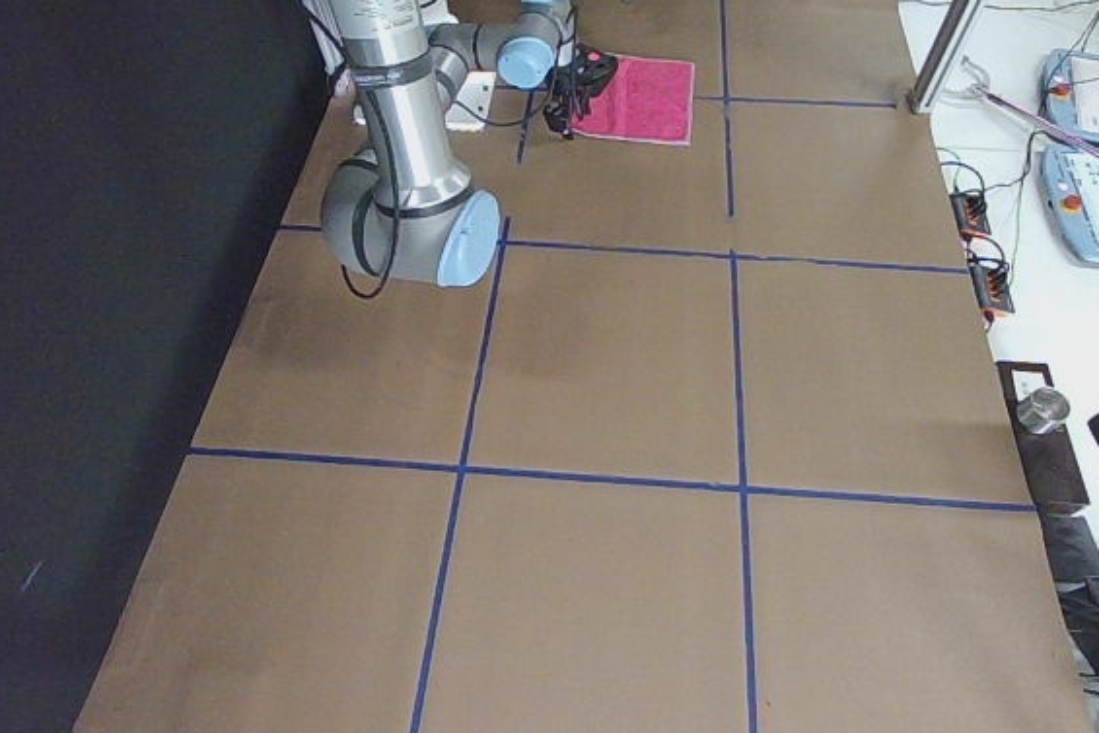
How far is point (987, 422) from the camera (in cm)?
106.3
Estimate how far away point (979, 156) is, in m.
1.522
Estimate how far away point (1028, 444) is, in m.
1.074
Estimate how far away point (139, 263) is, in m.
1.020
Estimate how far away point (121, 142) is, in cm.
95.4
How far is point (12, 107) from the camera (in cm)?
76.7
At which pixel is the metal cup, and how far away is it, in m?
(1041, 411), 1.086 m
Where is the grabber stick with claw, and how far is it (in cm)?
(985, 92), 162.8 cm
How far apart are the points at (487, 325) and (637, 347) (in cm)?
24.3
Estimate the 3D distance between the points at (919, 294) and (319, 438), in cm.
97.4
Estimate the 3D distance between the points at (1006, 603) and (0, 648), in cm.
122.3
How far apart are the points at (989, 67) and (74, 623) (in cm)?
201.3
